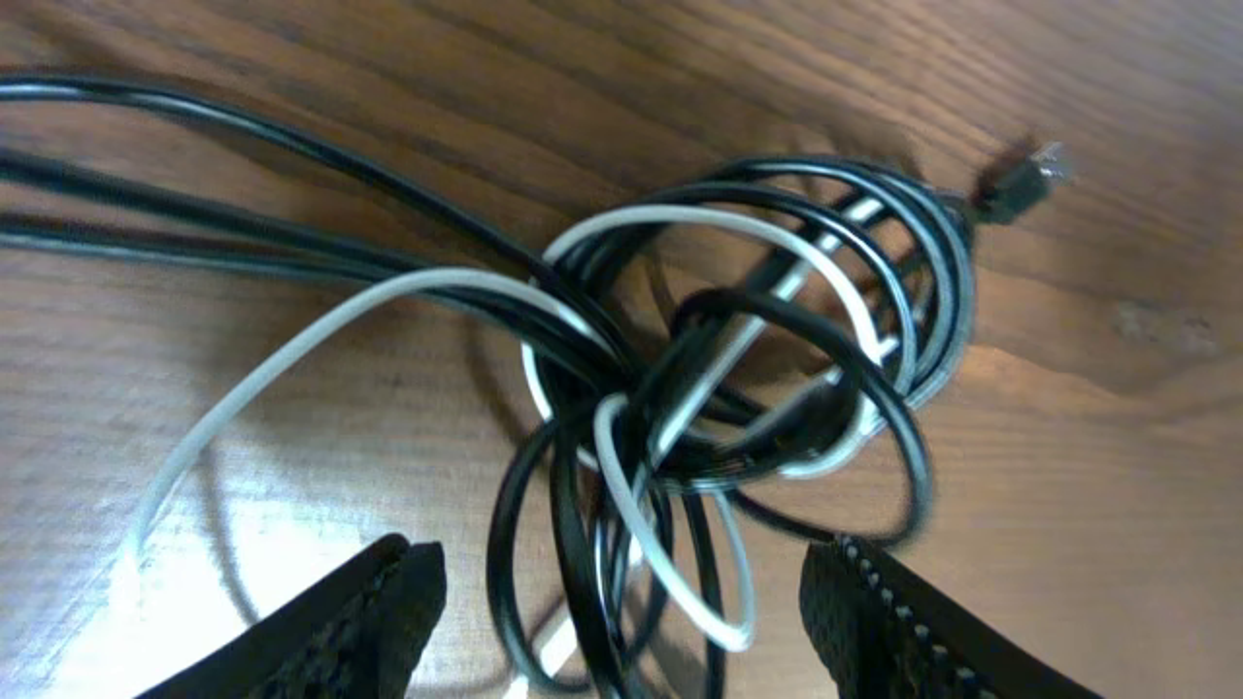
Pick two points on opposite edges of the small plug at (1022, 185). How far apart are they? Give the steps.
True span ≈ 1.9 cm
Edges: (1002, 157), (1035, 203)
Span in pixels = √((1035 - 1002)² + (203 - 157)²) = 57 px
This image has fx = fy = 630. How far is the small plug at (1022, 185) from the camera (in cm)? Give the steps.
Distance = focal length × true span / span in pixels = 630 × 1.9 / 57 = 21.0 cm
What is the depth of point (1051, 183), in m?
0.211
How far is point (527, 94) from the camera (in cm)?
14.1
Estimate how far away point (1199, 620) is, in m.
0.306
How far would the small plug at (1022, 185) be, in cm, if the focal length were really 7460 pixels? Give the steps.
Distance = focal length × true span / span in pixels = 7460 × 1.9 / 57 = 248.7 cm
